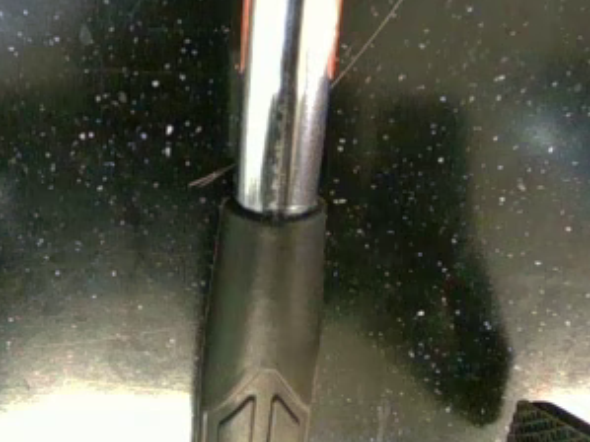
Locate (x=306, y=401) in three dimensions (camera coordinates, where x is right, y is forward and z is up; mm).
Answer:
(1, 89, -24)

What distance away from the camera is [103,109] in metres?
0.077

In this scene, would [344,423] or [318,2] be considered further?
[344,423]

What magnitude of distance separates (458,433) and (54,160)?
7.5 cm

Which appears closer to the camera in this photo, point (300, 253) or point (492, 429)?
point (300, 253)

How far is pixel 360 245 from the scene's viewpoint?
0.090m

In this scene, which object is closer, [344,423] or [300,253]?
[300,253]

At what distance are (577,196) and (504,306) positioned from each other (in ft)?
0.061

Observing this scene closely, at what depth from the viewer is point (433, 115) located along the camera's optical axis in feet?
0.277

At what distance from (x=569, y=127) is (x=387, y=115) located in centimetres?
2.4

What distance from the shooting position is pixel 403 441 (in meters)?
0.106

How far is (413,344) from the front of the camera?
0.323ft

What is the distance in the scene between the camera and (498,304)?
9.8 cm

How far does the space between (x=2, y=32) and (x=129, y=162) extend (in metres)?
0.021

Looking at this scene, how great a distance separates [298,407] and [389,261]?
0.93 inches

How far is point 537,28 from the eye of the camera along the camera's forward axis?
0.269 feet

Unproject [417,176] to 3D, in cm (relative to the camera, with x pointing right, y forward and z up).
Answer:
(1.6, 8.7, 0.6)

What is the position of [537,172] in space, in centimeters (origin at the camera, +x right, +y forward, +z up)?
(3.2, 9.0, 0.6)

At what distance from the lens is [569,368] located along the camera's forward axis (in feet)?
0.345

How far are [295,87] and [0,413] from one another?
0.065 meters

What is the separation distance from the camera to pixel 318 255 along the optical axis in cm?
8.2
